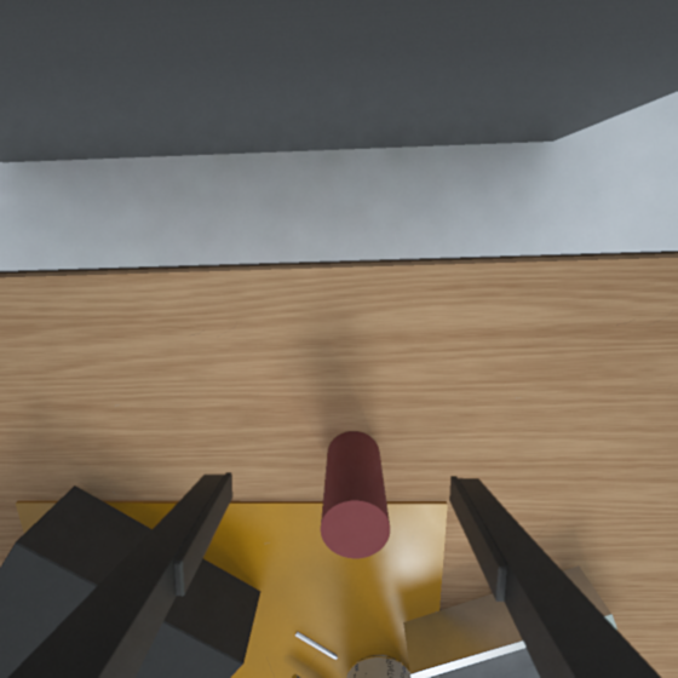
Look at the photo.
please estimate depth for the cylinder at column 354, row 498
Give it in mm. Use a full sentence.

In this image, the depth of the cylinder at column 354, row 498 is roughly 202 millimetres.

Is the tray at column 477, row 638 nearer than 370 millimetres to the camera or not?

Yes.

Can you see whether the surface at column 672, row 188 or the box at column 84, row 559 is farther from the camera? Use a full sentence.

Of the two, the surface at column 672, row 188 and the box at column 84, row 559, the farther is the surface at column 672, row 188.

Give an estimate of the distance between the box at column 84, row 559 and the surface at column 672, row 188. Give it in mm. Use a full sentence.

The straight-line distance between the box at column 84, row 559 and the surface at column 672, row 188 is 1157 millimetres.

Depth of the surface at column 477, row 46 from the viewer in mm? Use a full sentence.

From the lens, the surface at column 477, row 46 is about 362 millimetres away.

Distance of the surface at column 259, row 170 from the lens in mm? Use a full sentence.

The surface at column 259, row 170 appears at a camera distance of 856 millimetres.

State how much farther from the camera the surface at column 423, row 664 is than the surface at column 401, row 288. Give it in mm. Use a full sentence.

With the surface at column 401, row 288 set to zero depth, the surface at column 423, row 664 sits at 37 millimetres.

